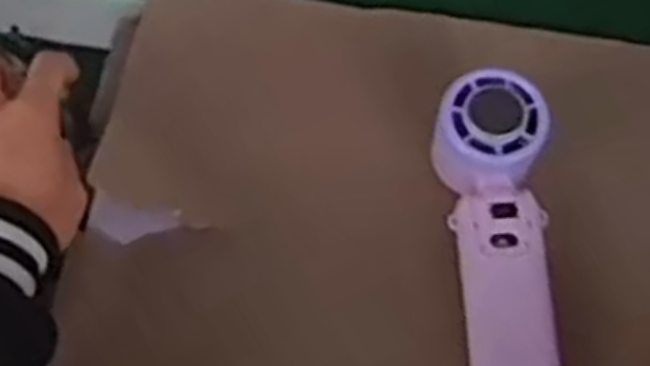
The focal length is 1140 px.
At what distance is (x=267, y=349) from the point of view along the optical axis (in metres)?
0.60

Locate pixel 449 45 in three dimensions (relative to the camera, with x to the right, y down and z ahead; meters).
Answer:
(0.074, -0.082, 0.681)

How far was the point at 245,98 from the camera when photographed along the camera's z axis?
0.65 metres

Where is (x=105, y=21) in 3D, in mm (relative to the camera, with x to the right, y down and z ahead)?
(-134, -99, 685)

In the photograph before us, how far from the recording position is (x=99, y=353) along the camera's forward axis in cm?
56.8

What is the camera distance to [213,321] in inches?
23.42

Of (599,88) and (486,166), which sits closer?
(486,166)

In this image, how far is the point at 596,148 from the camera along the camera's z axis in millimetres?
690

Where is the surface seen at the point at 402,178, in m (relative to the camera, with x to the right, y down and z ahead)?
(0.045, -0.003, 0.667)

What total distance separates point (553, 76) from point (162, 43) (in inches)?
9.11

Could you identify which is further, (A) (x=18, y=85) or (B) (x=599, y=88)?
(B) (x=599, y=88)

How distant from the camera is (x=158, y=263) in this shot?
0.59 meters

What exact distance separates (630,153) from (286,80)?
0.21m

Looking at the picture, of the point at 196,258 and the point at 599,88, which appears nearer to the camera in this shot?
the point at 196,258

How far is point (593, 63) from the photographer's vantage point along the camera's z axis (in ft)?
2.23

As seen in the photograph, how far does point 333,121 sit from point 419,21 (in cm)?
8.2

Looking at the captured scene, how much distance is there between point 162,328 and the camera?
58.1 cm

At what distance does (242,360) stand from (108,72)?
0.613 feet

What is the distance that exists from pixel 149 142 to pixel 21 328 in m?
0.15

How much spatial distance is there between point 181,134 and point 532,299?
0.21 metres

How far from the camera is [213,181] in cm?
62.7
